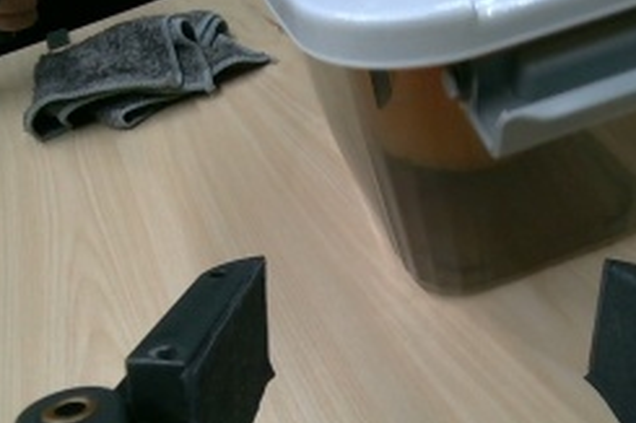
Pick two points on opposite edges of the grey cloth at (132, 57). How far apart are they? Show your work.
Physical size ≈ 7.2 cm
Edges: (119, 24), (154, 110)
Apparent size = √((154 - 119)² + (110 - 24)²) = 93 px
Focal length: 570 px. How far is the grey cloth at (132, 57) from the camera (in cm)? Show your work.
Distance = focal length × physical size / apparent size = 570 × 7.2 / 93 = 44.1 cm
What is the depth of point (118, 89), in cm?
39.3
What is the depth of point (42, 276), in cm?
30.4
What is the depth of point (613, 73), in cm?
15.8
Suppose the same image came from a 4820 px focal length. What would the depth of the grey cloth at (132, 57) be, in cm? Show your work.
Distance = focal length × physical size / apparent size = 4820 × 7.2 / 93 = 373.2 cm
